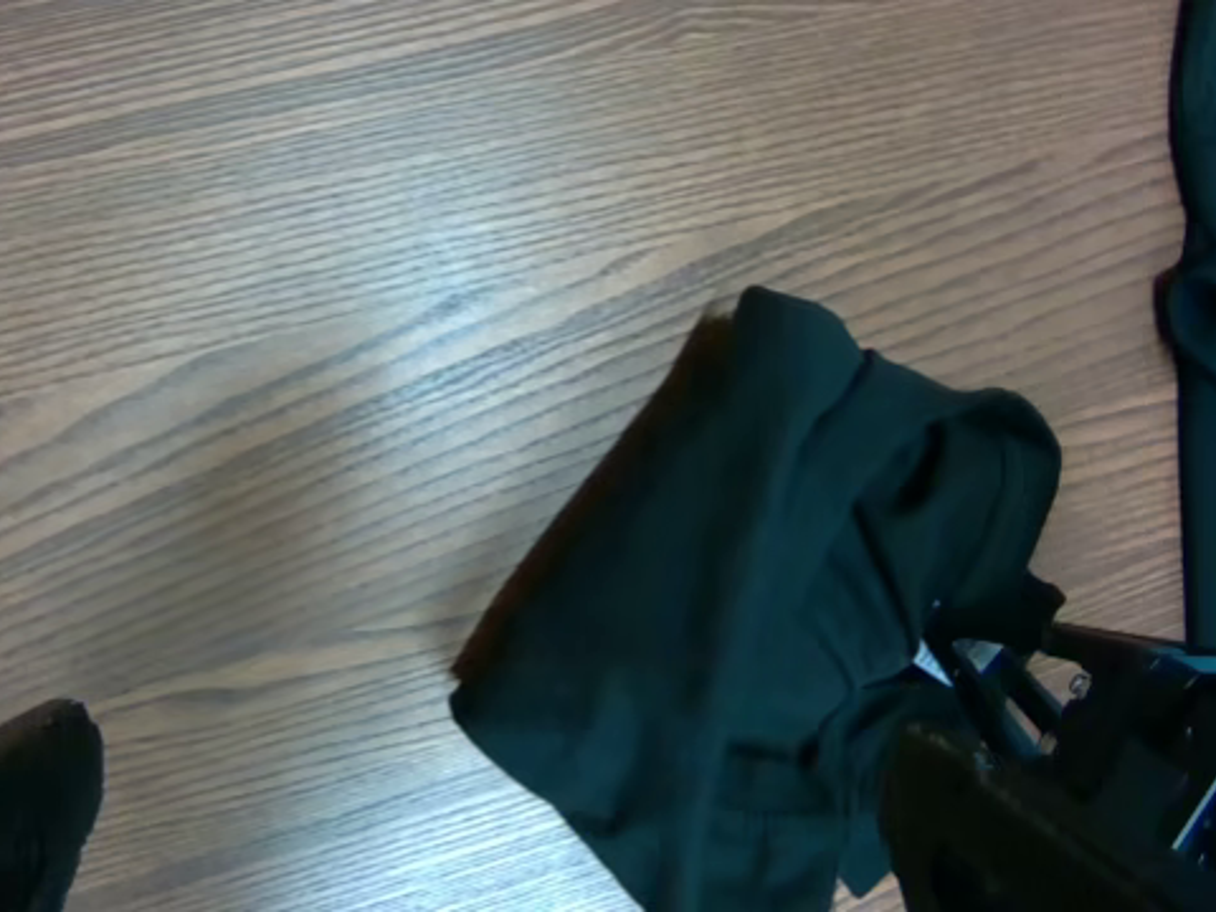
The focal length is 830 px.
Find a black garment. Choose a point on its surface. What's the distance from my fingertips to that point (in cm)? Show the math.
Where the fingertips would meet: at (488, 749), depth ≈ 9.5 cm
Black garment: at (811, 502), depth ≈ 28.2 cm
Forward = object depth − fingertip depth = 28.2 − 9.5 = 18.7 cm
Right of the fingertips ≈ 10.9 cm
Down from the fingertips ≈ -1.8 cm
Distance = √(forward² + right² + down²) = √(18.7² + 10.9² + (-1.8)²) = 21.7 cm
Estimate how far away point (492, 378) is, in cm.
33.3
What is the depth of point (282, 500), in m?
0.322
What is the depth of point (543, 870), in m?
0.351
